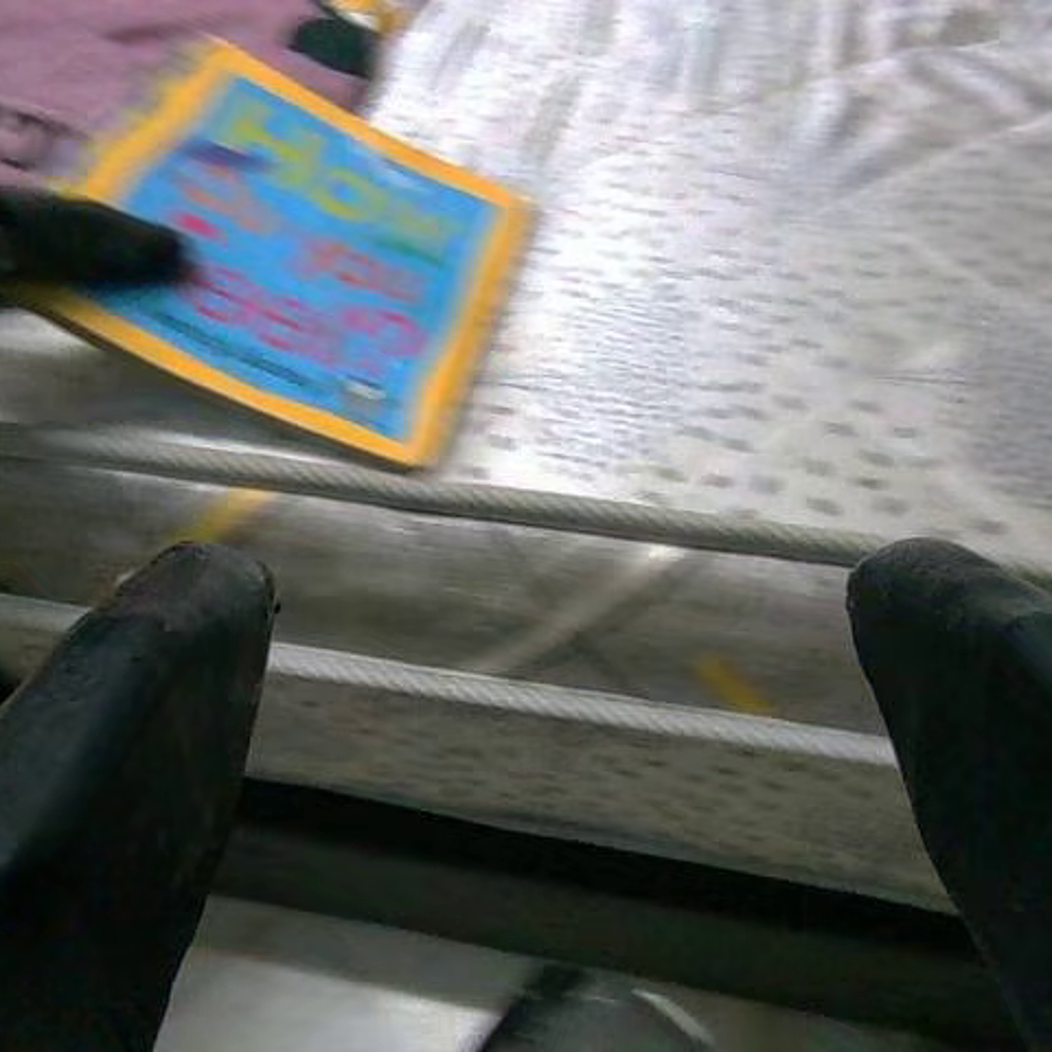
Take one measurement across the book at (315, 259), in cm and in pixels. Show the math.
Actual span ≈ 17.3 cm
Opposite edges: (89, 160), (484, 334)
Span in pixels = sqrt((484 - 89)^2 + (334 - 160)^2) = 432 px
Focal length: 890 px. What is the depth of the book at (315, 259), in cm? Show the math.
Depth = focal length * actual span / span in pixels = 890 * 17.3 / 432 = 35.6 cm
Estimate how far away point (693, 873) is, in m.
0.44
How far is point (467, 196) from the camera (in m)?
0.41
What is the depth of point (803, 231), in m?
0.41
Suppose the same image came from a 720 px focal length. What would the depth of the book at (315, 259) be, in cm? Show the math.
Depth = focal length * actual span / span in pixels = 720 * 17.3 / 432 = 28.8 cm
